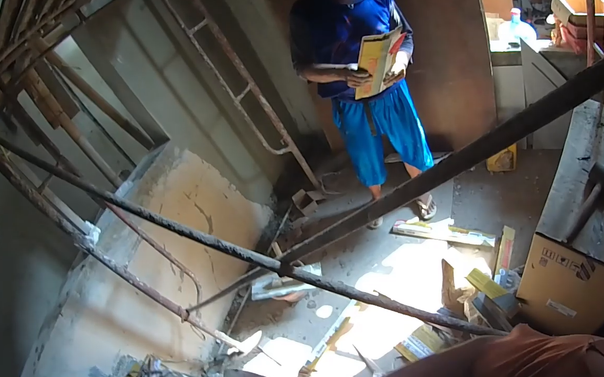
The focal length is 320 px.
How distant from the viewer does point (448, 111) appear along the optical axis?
1743mm

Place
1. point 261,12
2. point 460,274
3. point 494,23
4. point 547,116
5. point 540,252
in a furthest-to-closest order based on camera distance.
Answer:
point 494,23
point 261,12
point 460,274
point 540,252
point 547,116

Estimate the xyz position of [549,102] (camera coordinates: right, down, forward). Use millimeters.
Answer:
(196, -74, 195)

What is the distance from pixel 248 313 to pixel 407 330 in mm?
942

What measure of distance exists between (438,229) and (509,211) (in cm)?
43.0

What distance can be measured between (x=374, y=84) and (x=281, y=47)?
113.6 centimetres

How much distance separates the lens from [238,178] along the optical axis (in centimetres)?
197.7

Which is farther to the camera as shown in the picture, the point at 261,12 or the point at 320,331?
the point at 261,12

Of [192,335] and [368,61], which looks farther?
[192,335]

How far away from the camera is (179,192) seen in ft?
5.302

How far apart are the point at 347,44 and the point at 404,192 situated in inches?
39.28

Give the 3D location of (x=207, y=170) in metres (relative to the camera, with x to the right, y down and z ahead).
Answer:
(-0.538, -0.109, 1.785)

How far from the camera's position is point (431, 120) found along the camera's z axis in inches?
74.59

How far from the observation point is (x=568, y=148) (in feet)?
2.599

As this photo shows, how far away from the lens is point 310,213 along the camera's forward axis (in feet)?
6.932

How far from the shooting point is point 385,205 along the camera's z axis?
354 millimetres

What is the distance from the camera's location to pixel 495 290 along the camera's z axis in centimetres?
108.4

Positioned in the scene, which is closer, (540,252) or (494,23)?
(540,252)

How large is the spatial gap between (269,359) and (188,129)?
130.8 cm

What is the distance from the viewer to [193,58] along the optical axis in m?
1.509

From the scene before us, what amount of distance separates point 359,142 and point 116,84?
48.41 inches

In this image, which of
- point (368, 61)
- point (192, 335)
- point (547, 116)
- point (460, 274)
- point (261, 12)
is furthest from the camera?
point (261, 12)

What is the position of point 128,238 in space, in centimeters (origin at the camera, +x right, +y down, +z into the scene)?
(-82.7, 22.2, 136.9)
